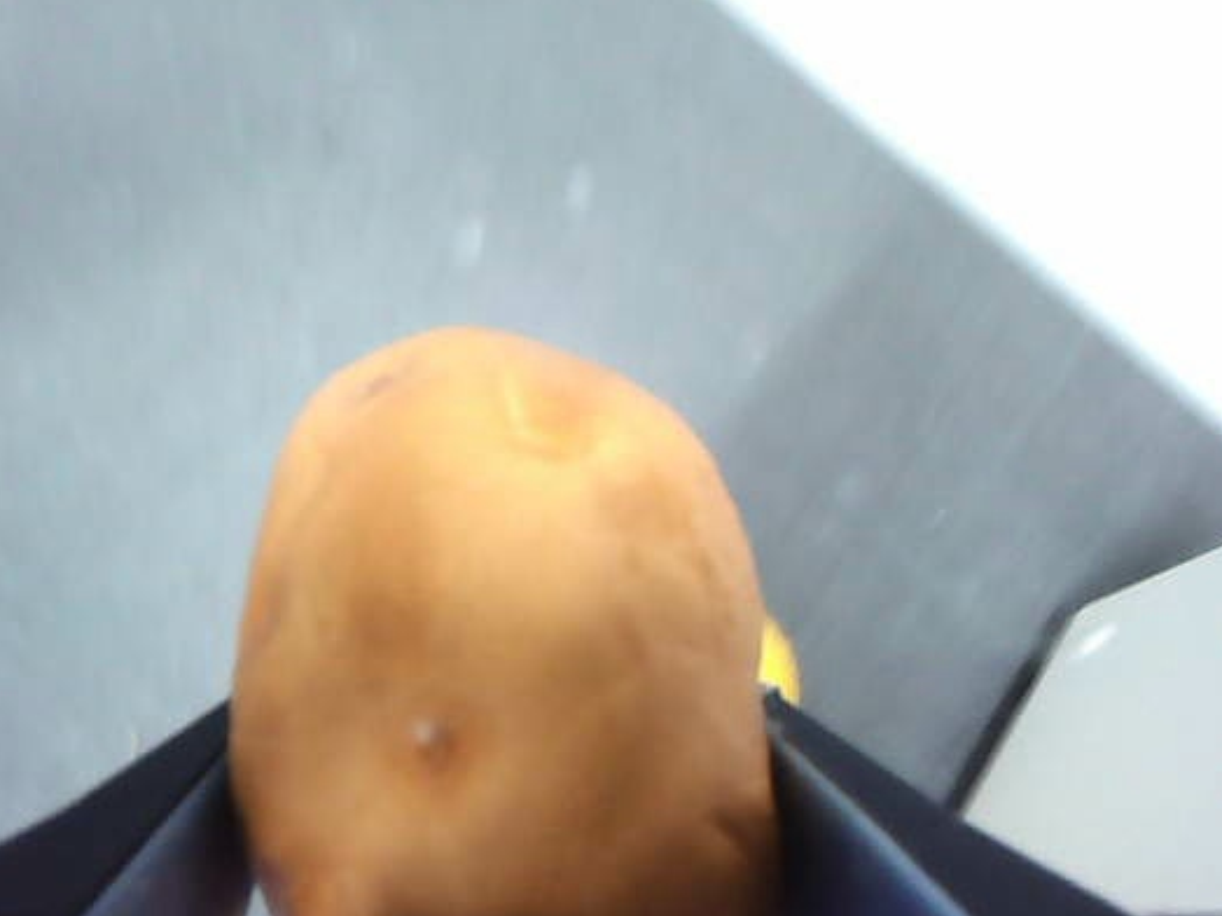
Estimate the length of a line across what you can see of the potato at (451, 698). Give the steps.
Physical size ≈ 5.0 cm
Edge pixels: (234, 698), (760, 698)
Apparent size = 760 − 234 = 526 px
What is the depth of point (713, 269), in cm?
52.3
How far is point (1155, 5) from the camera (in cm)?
49.9
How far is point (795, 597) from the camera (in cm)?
46.0
